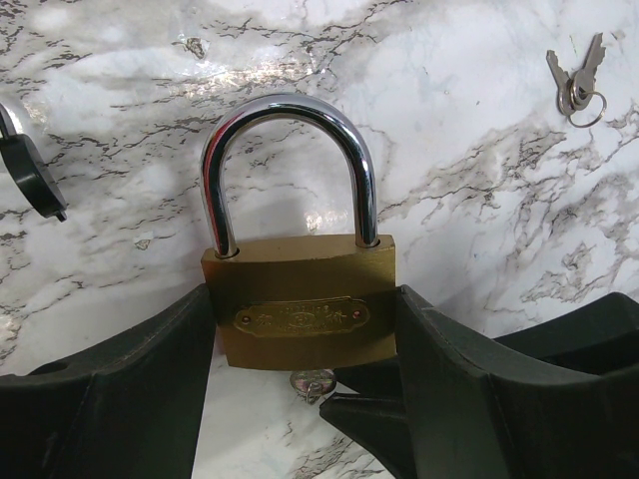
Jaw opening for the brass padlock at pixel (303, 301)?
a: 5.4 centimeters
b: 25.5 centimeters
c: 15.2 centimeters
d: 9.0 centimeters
a
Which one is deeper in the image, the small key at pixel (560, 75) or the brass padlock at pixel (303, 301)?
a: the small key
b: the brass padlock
a
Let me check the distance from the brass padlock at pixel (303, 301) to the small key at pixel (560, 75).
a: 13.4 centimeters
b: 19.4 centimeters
b
